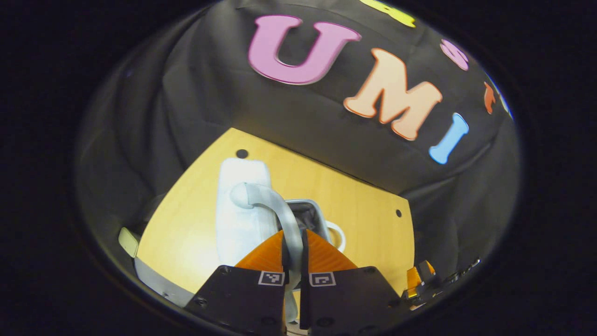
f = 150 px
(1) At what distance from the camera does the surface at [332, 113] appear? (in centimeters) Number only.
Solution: 43.1
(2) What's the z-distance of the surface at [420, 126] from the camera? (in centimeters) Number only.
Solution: 36.3
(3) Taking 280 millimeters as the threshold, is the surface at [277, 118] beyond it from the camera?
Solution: yes
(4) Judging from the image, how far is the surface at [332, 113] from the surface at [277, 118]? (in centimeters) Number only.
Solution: 19.0
